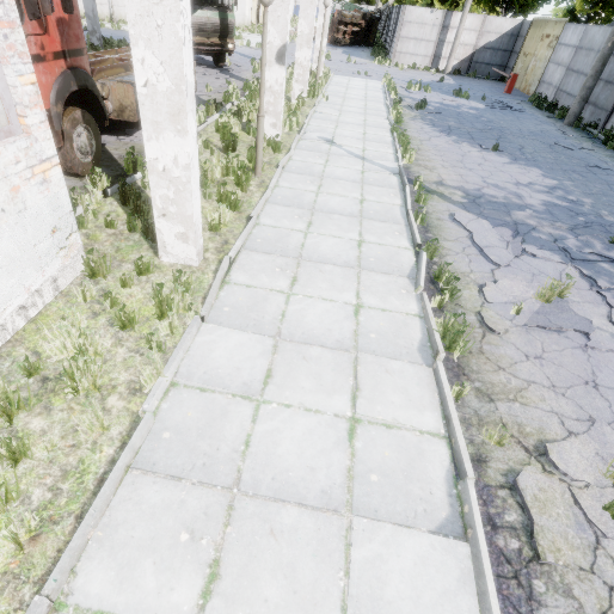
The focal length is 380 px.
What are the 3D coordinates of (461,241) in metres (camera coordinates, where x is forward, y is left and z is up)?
(7.67, -3.00, 1.26)

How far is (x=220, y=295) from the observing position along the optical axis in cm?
537

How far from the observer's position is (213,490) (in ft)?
10.6

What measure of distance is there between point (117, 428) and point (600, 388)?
18.4 ft

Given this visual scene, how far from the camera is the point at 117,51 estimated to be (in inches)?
450

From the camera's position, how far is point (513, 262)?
7.26 meters

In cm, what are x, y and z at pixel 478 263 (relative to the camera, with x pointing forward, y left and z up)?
(706, -306, 77)

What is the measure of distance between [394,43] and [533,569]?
35541mm

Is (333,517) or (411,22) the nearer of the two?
(333,517)

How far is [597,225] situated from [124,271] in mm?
10159

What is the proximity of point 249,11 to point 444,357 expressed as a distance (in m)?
56.2

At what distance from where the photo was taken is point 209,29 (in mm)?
18855

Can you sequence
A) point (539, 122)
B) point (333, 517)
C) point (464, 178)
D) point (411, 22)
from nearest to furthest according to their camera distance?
point (333, 517)
point (464, 178)
point (539, 122)
point (411, 22)

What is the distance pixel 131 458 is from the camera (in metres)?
3.28

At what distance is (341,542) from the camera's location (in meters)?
3.06

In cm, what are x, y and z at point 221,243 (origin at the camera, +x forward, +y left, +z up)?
(651, 148, 109)

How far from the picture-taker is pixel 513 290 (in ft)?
21.0

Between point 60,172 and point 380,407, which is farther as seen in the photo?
point 60,172

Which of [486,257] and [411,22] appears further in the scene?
[411,22]

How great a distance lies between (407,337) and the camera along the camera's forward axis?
5186mm

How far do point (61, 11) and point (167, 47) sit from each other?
4178 millimetres

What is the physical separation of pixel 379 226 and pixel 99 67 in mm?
7513

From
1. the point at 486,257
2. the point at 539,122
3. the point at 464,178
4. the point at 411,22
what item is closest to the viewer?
the point at 486,257
